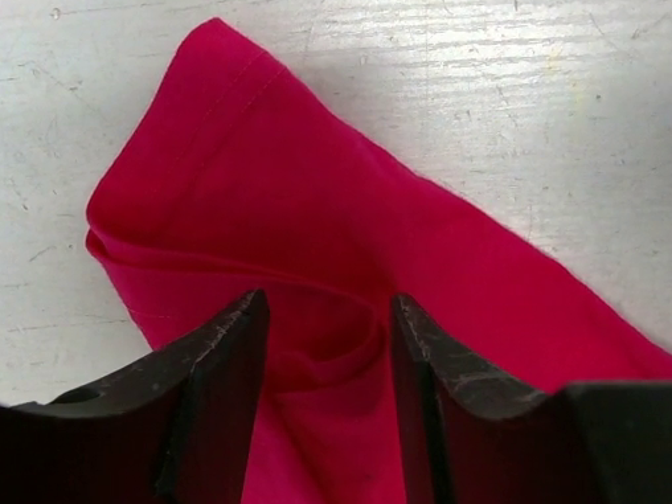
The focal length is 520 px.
depth of the crumpled crimson cloth t-shirt @ (275, 189) Answer: From the lens, the crumpled crimson cloth t-shirt @ (275, 189) is about 0.160 metres away.
how far away is point (177, 365) from the camera in this shot Answer: Looking through the camera, point (177, 365) is about 0.091 metres away.
How far into the scene is point (136, 425), counting from the camera? Answer: Point (136, 425) is at a depth of 0.065 metres.
Estimate how far from the lens point (479, 205) is. Answer: In camera coordinates, point (479, 205) has a depth of 0.166 metres.
Tell me which of point (408, 203) and point (28, 353) is more distant from the lens. Answer: Comparing point (408, 203) with point (28, 353), the object at greater depth is point (28, 353).
